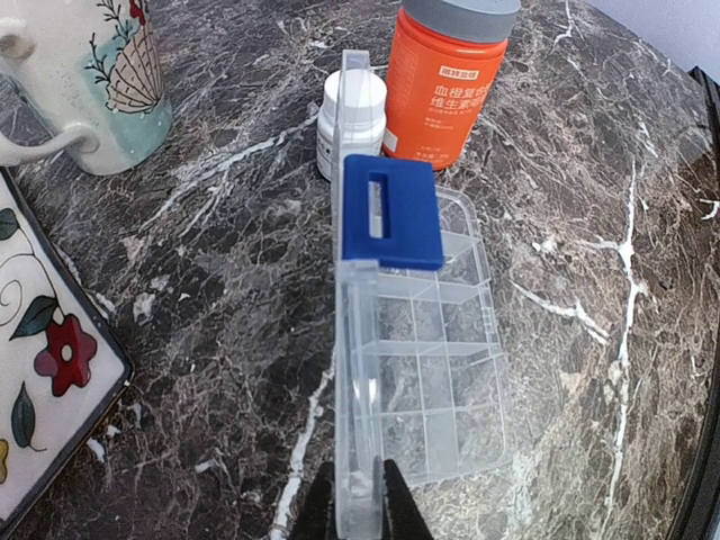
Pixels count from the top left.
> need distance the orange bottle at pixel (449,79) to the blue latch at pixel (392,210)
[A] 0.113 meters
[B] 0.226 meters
A
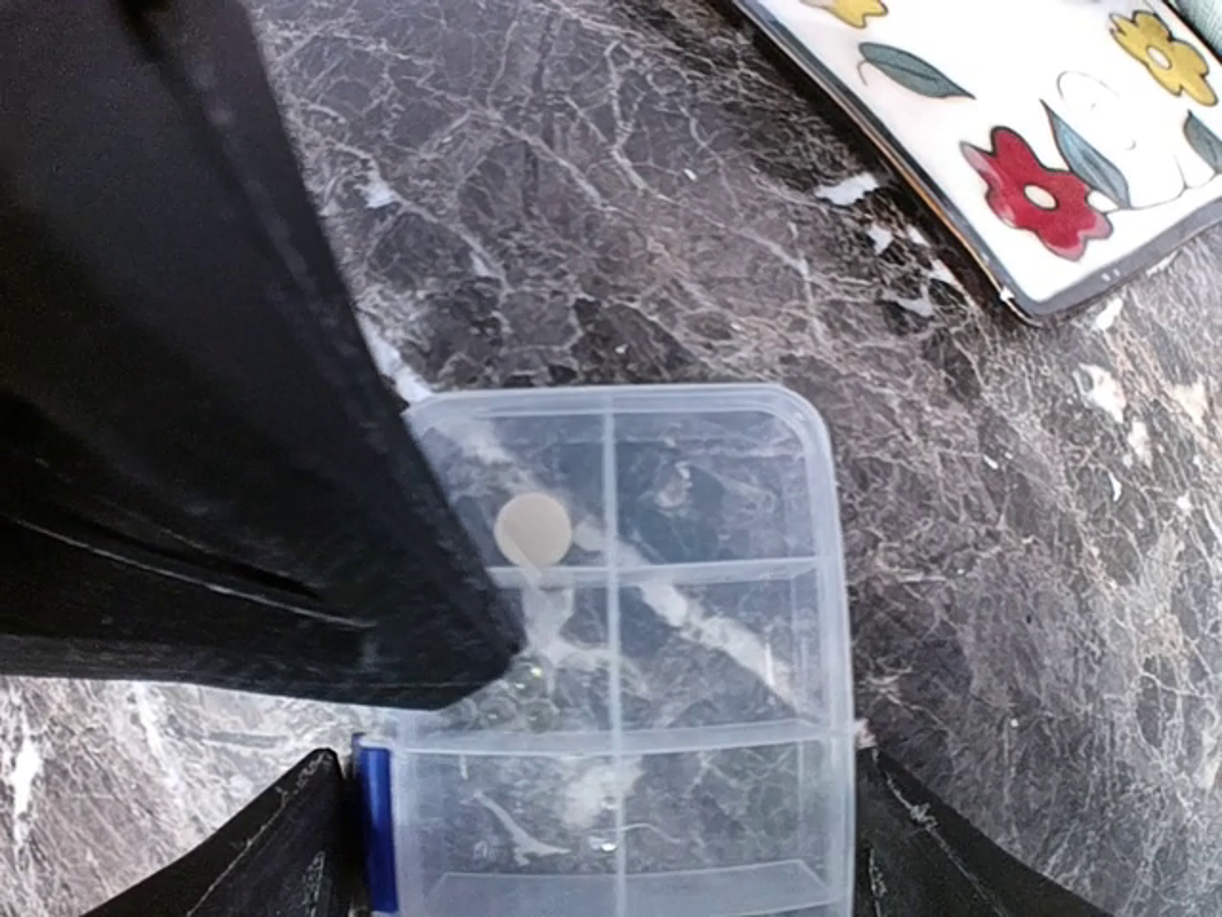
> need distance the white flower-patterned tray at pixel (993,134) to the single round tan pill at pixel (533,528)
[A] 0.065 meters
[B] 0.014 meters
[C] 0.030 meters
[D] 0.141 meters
D
